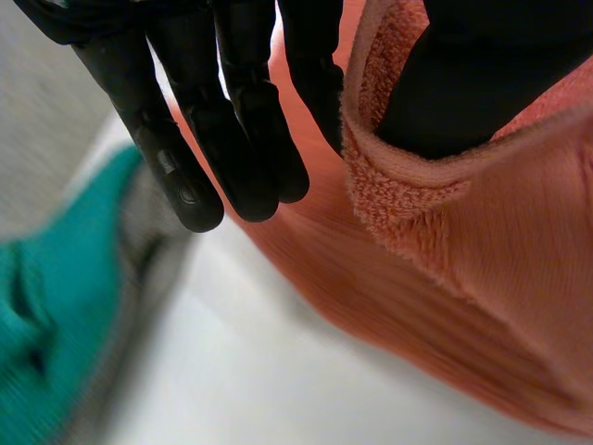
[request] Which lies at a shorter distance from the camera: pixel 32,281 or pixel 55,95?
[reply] pixel 32,281
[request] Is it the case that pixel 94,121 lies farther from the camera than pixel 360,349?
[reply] yes
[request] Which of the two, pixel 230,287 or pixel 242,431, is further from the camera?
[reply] pixel 230,287
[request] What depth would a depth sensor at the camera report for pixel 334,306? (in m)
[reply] 0.185
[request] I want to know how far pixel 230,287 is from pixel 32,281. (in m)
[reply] 0.119
